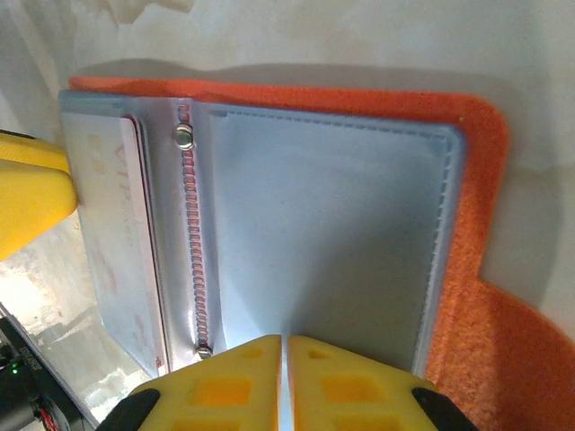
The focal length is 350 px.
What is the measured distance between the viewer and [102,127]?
0.10 m

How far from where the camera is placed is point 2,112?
0.649 feet

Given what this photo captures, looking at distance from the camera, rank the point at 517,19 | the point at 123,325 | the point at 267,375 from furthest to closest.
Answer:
the point at 123,325 > the point at 267,375 > the point at 517,19

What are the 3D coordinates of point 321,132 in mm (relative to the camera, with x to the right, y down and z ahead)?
(7, -17, 69)

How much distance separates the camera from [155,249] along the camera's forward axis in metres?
0.10

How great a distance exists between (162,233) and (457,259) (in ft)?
0.25

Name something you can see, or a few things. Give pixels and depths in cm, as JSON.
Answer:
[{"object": "small metal snap", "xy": [183, 135], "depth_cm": 9.2}, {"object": "orange cover", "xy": [467, 296], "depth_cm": 6.3}]

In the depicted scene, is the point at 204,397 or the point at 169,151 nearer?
the point at 204,397

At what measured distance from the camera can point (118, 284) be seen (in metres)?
0.12

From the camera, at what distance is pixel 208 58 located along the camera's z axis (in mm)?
86

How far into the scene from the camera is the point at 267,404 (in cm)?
6.0

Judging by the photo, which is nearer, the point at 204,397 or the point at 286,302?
the point at 204,397

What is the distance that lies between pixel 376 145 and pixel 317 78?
19mm

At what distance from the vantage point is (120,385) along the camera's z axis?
0.21 metres

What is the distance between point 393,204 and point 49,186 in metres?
0.11

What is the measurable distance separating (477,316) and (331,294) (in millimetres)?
29

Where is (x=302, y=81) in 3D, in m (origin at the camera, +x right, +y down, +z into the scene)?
(0.003, -0.028, 0.072)

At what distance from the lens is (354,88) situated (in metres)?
0.07
